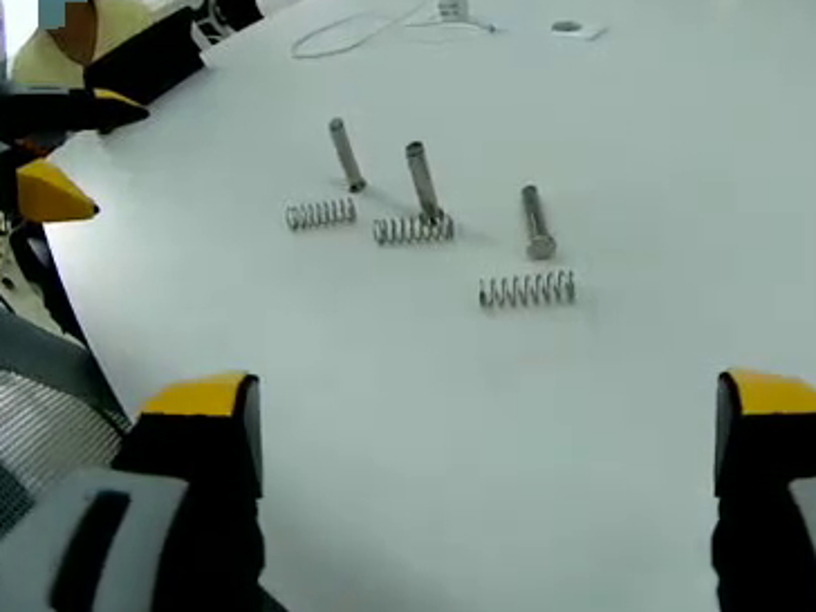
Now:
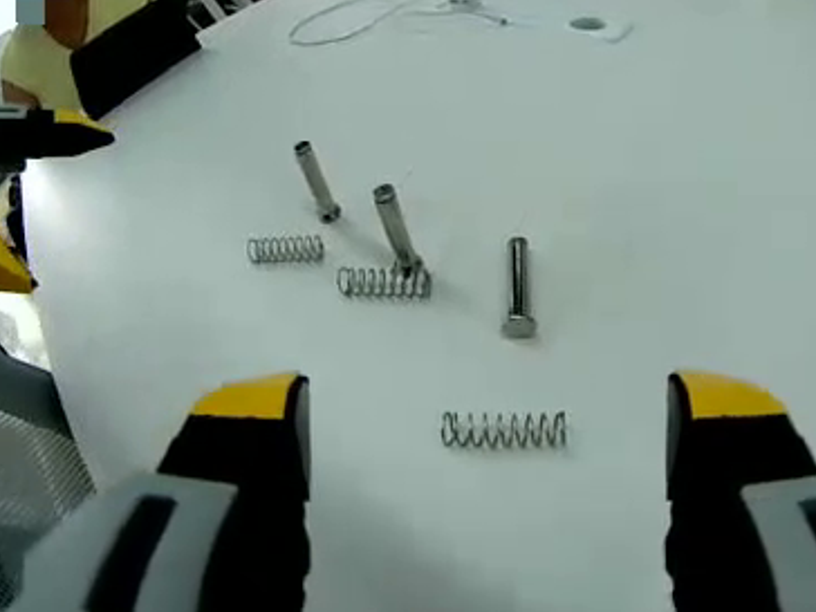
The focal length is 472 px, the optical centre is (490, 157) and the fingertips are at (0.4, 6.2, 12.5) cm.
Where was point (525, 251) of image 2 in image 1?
[536, 196]
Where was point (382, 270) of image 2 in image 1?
[411, 219]
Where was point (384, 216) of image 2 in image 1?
[413, 170]
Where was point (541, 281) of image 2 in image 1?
[554, 218]
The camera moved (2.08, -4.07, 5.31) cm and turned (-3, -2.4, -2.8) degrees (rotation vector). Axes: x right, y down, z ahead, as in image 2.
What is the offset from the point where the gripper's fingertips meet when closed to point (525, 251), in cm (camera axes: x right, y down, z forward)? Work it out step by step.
Match in image 1: (536, 196)
Lens distortion: small
Without the rotation = (536, 196) rotated by (3, 2.4, 2.8) degrees = (555, 174)
Parallax in y = 174 − 251 = -77 px
Pixels from centre = 174 − 157 = 17 px
Depth = (focal length × move down − pixels from centre × move ahead) ÷ parallax = (472 × (-4.07) − 17 × 5.31) ÷ (-77) = (-1921.04 − 90.27) ÷ (-77) = -2011.31 ÷ (-77) = 26.1 cm
Right of the camera = (x − centre x) × depth ÷ focal length = (525 − 490) × 26.1 ÷ 472 = 1.9 cm
Down from the camera = (y − centre y) × depth ÷ focal length = (251 − 157) × 26.1 ÷ 472 = 5.2 cm
Offset = (right, down, depth) − fingertips = (1.9, 5.2, 26.1) − (0.4, 6.2, 12.5) = (1.5, -1.0, 13.6) cm
Between the fingers? no
